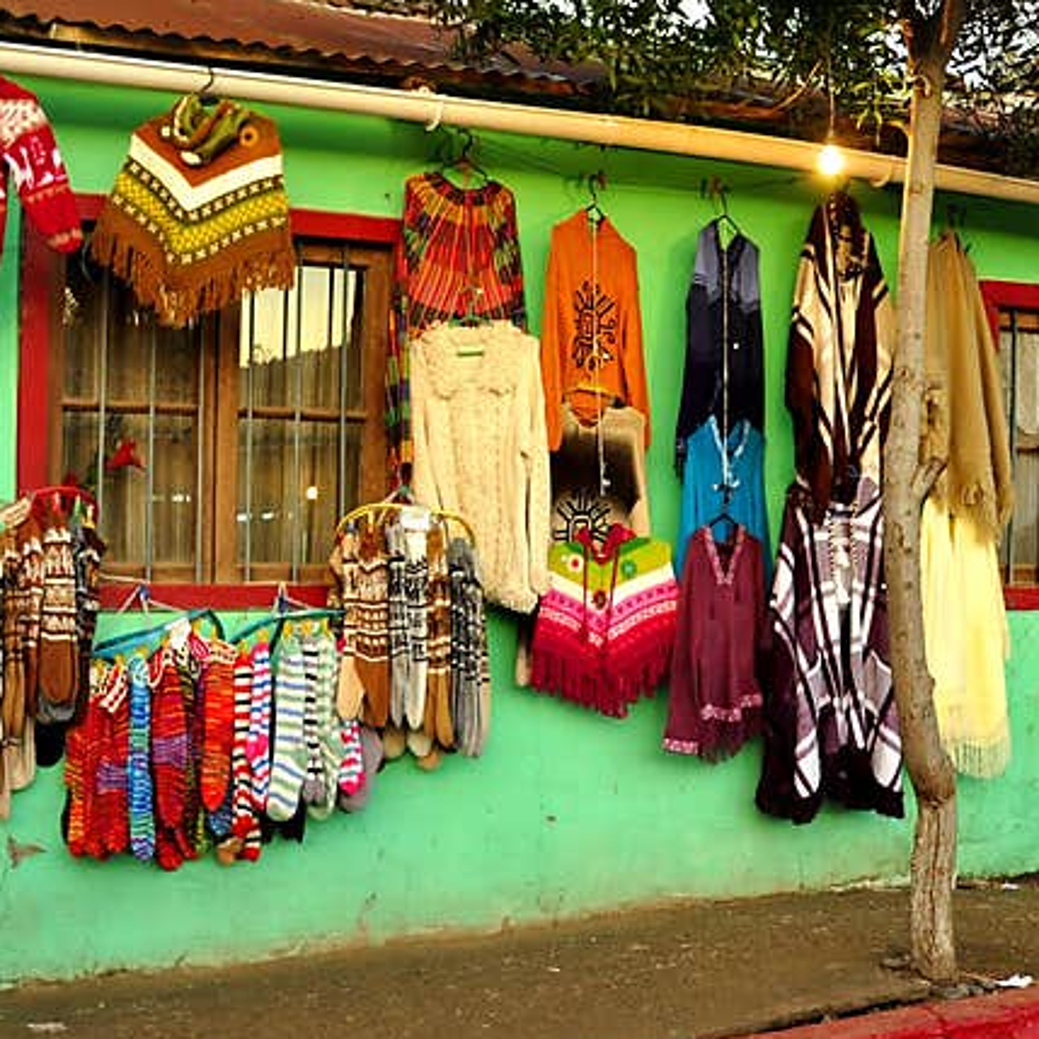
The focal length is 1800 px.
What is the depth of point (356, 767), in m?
6.254
